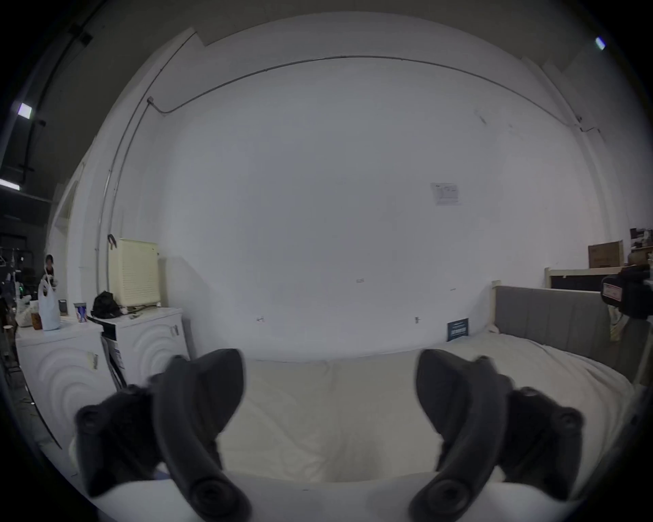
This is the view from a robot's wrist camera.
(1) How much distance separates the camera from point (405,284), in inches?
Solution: Maybe 43.6 inches.
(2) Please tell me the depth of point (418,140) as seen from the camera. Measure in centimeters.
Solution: The depth is 114.2 centimeters.
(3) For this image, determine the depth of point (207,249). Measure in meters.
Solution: Approximately 1.227 meters.
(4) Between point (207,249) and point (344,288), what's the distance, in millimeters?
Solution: It's about 1003 millimeters.
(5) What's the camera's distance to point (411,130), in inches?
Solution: 45.2 inches, roughly.
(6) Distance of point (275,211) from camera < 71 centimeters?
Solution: No.
